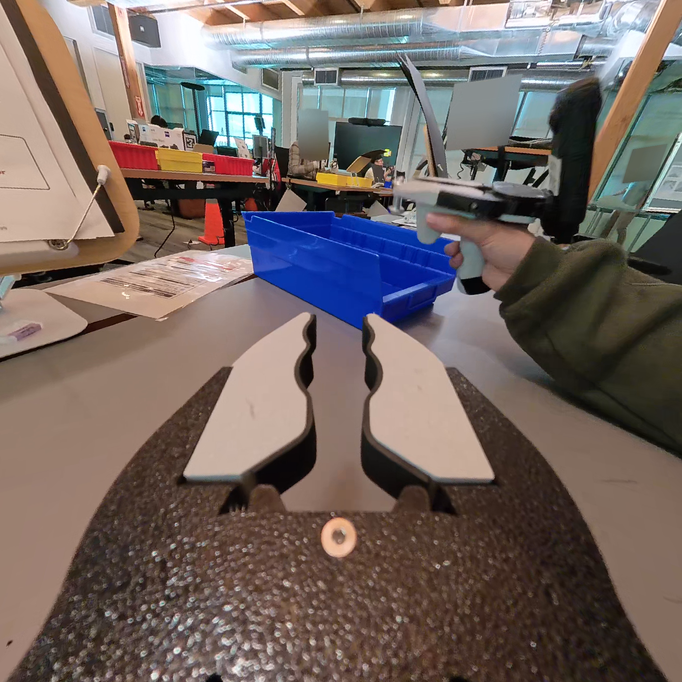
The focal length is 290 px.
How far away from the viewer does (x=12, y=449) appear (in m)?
0.184

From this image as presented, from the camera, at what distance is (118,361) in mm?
269

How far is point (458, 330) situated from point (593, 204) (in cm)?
564.9

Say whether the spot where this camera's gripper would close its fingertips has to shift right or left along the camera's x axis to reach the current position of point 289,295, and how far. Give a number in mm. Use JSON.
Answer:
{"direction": "left", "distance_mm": 81}

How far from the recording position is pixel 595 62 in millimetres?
4241

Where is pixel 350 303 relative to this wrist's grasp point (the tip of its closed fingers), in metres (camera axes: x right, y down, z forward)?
(0.012, -0.038, 0.225)

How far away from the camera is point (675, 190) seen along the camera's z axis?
1.285m

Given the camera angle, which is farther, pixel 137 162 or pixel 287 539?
pixel 137 162

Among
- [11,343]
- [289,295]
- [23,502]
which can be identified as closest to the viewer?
[23,502]

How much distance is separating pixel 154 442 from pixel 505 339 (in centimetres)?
43.1

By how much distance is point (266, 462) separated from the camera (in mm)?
65

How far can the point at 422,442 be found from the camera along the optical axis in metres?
0.069

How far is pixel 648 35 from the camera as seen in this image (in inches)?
95.27

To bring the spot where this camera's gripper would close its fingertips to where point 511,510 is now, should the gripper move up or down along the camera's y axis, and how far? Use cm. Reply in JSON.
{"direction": "down", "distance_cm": 4.4}

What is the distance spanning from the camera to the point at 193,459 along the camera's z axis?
6.6cm

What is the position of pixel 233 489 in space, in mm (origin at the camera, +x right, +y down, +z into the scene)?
(-23, 32, 61)

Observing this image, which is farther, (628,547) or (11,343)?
(11,343)

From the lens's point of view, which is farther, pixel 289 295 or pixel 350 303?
pixel 289 295

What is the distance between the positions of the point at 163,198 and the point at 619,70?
5.794m

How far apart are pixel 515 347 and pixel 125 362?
44.9 centimetres

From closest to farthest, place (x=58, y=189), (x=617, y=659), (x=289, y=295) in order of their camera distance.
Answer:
1. (x=617, y=659)
2. (x=58, y=189)
3. (x=289, y=295)

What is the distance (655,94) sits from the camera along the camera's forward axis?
4653 mm

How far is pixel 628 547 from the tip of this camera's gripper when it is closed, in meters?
0.223

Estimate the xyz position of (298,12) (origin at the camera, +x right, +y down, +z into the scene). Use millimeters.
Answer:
(-723, -5648, 4916)

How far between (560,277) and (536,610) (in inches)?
11.42

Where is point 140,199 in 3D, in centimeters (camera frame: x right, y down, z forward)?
(-101.1, -71.4, 144.3)

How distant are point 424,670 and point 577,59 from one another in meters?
7.034
